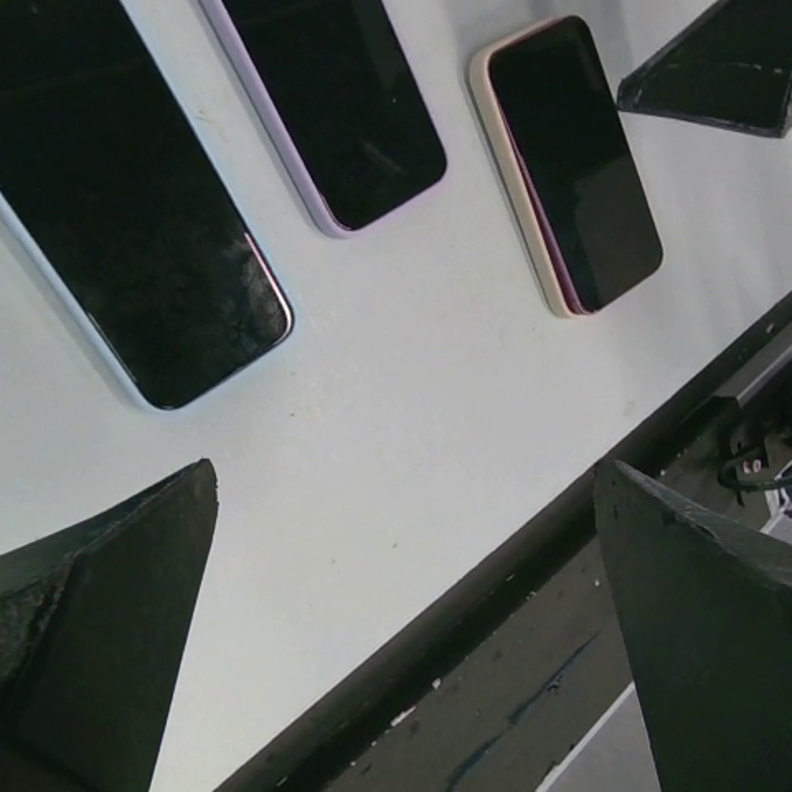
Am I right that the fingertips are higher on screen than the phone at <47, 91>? No.
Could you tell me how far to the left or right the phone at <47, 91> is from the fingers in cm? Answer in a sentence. Measured left/right from the fingertips, the phone at <47, 91> sits 11.9cm to the left.
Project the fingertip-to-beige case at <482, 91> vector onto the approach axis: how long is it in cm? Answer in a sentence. Along the gripper's pointing direction, the beige case at <482, 91> lies ahead of the fingertips by 23.9cm.
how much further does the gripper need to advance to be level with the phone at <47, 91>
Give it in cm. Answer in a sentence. The axial distance from the jaws to the phone at <47, 91> is 13.5cm.
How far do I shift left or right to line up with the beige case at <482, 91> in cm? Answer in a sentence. The left-right offset of the beige case at <482, 91> with respect to the end effector is 3.9cm to the right.
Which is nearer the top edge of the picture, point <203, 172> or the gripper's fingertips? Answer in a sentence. Point <203, 172> is closer to the top edge than the gripper's fingertips.
